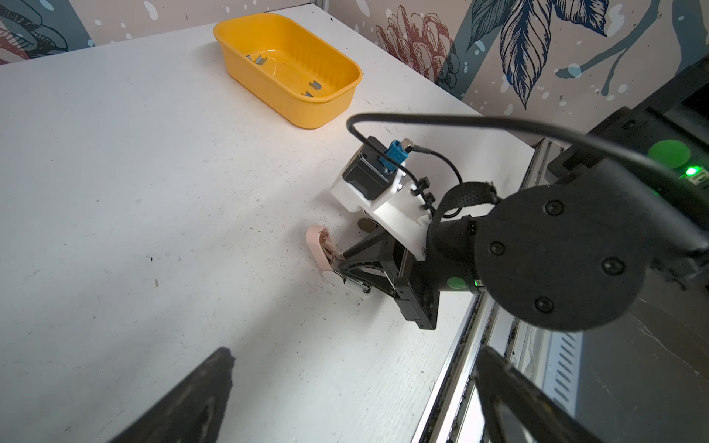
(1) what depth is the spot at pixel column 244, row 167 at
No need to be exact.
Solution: 361 millimeters
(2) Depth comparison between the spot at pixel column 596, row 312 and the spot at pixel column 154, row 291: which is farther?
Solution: the spot at pixel column 154, row 291
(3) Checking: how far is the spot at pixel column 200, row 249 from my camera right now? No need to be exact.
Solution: 286 millimeters
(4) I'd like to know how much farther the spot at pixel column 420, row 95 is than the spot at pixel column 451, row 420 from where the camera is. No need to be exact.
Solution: 328 millimeters
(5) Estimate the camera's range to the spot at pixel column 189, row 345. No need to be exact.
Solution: 237 millimeters
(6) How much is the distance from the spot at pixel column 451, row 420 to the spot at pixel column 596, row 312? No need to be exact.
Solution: 223 millimeters
